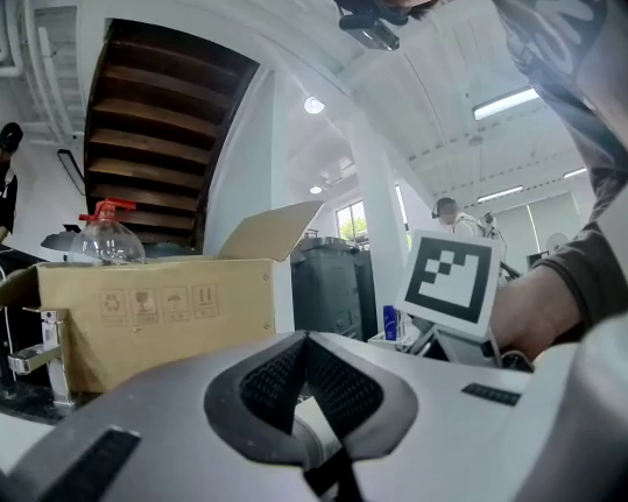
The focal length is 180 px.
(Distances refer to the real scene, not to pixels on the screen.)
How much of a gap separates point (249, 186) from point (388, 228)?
1003 mm

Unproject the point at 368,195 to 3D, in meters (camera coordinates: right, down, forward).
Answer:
(0.449, -0.455, 1.373)

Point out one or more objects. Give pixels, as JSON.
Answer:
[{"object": "faucet", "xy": [34, 352]}, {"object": "bottle", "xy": [104, 238]}]

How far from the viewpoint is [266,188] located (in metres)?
0.819

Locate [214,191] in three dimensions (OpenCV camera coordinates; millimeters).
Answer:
(-1226, -743, 1933)

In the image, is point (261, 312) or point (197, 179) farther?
point (197, 179)

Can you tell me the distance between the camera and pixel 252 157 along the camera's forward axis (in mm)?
1028

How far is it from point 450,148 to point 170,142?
3604 millimetres

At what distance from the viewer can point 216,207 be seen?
1718 millimetres

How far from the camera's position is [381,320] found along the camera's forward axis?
1.262 metres

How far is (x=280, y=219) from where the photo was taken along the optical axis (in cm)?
64.0

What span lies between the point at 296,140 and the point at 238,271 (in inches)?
131.25

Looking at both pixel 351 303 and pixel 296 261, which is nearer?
pixel 296 261

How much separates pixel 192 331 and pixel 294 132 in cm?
333.8

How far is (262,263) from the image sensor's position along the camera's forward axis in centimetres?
41.1

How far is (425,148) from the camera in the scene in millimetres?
2272

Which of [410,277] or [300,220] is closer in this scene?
[410,277]

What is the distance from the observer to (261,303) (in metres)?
0.406
